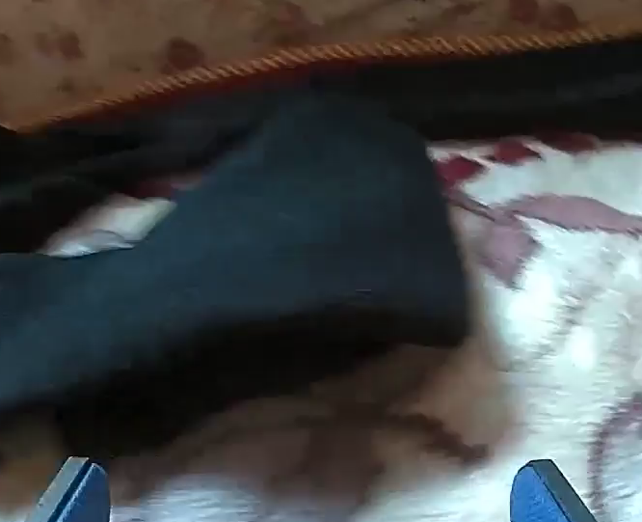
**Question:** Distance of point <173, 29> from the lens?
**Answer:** ~37.6 centimeters

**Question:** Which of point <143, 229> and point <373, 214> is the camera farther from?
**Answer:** point <143, 229>

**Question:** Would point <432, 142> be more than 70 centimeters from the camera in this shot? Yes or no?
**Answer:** no

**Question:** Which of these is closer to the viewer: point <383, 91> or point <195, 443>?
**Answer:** point <195, 443>

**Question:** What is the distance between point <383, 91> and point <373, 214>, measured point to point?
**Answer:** ~17.3 centimeters

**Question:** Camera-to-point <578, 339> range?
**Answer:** ~16.5 centimeters

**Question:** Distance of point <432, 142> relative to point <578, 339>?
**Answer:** ~14.5 centimeters

